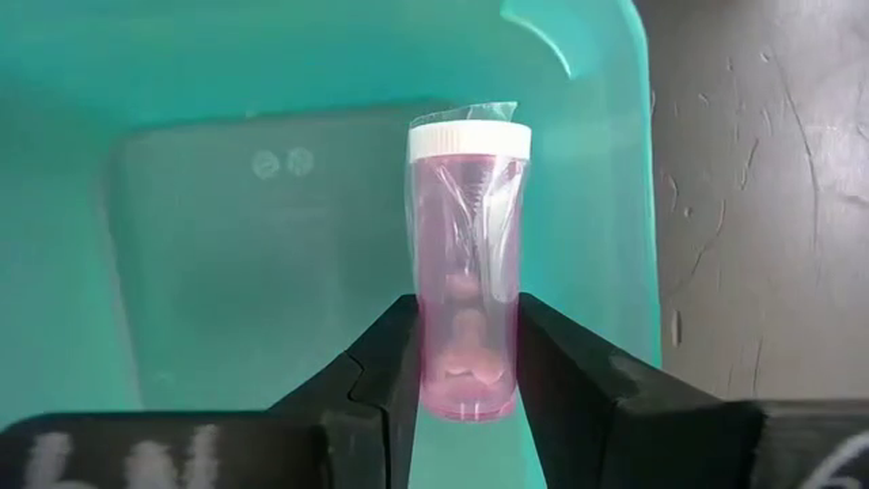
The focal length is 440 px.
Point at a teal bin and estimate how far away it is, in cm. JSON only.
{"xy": [207, 117], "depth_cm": 12.0}
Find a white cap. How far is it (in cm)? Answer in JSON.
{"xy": [463, 136], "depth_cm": 9.0}
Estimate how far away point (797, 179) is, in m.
0.147
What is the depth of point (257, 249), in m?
0.125
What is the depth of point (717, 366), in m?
0.150
